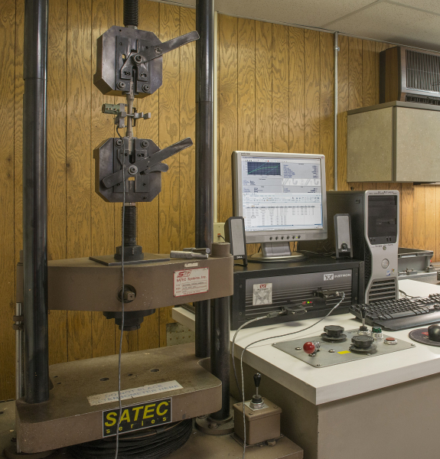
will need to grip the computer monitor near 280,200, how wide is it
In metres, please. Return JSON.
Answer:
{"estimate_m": 0.38}
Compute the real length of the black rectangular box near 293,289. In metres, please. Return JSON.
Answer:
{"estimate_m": 0.51}
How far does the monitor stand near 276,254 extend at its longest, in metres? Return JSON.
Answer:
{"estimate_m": 0.23}
